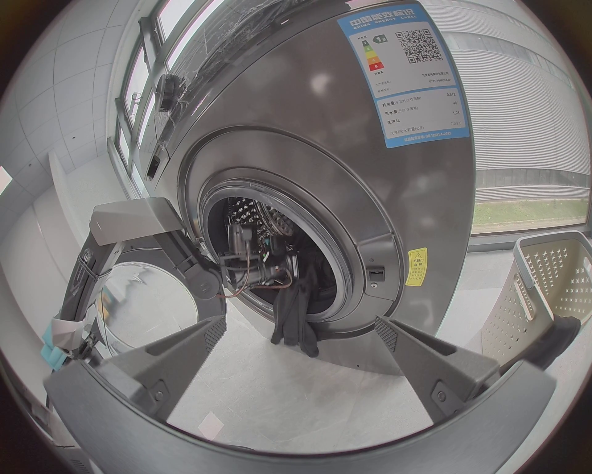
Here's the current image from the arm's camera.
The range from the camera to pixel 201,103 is 137 millimeters.
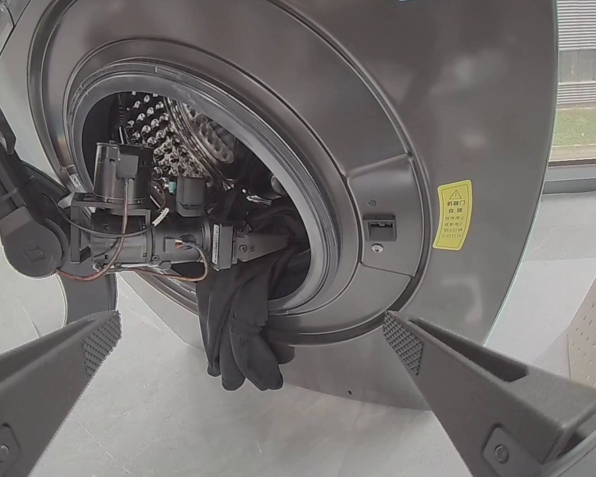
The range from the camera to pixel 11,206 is 156 millimeters.
